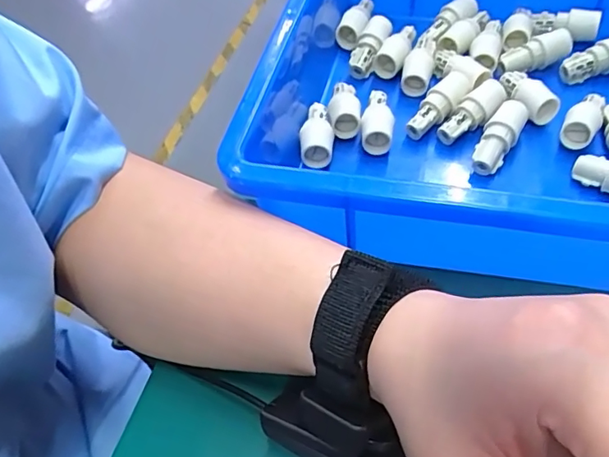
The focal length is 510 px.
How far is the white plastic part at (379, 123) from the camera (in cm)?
34.3
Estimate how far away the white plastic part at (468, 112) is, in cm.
34.5
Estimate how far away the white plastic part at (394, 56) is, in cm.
38.8
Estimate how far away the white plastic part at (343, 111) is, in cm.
35.7
